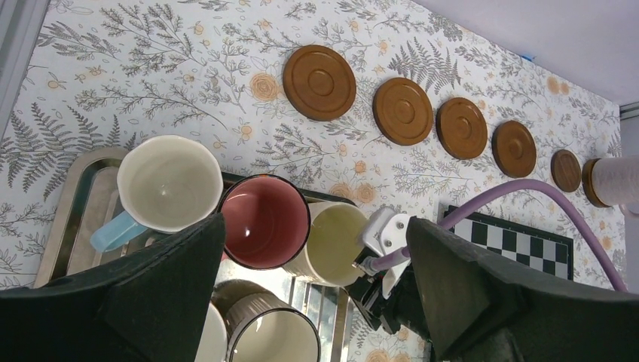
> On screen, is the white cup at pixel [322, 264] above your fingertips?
no
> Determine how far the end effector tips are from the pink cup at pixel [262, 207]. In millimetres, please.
264 millimetres
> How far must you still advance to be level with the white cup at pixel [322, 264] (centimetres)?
8.4 centimetres
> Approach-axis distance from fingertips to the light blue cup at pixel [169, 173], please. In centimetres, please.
12.2 centimetres
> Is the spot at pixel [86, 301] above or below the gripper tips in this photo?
below
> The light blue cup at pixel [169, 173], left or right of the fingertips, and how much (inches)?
left: 5.5 inches
